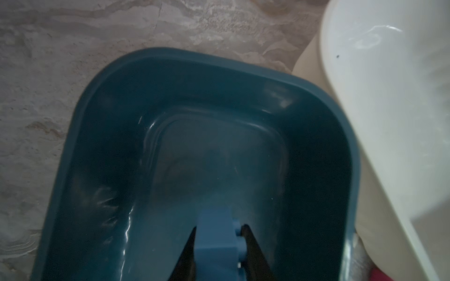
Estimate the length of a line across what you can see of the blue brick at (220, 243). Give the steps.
Real size ≈ 2.4 cm
Endpoints: (194, 243), (246, 243)
Size in the image = 246 - 194 = 52 px
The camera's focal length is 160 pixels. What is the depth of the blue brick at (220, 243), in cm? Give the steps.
Distance = focal length * real size / size in the image = 160 * 2.4 / 52 = 7.4 cm
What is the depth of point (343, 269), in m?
0.09
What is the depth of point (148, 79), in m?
0.10
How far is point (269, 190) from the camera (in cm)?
14.9
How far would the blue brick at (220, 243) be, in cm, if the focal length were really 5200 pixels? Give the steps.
Distance = focal length * real size / size in the image = 5200 * 2.4 / 52 = 240.0 cm
